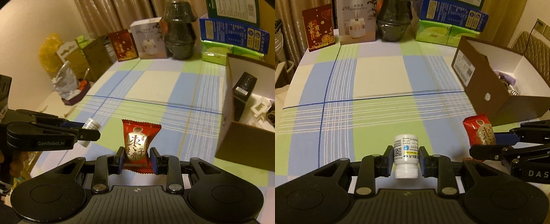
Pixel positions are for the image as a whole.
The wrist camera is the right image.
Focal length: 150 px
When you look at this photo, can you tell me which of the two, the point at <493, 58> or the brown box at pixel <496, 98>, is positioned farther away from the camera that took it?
the point at <493, 58>
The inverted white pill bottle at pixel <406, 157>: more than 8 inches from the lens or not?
no
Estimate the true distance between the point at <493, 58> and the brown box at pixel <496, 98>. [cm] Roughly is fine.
27 centimetres
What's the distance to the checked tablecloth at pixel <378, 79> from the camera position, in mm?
364 millimetres
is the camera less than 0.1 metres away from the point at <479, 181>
yes
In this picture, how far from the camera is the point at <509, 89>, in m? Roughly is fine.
0.45 metres
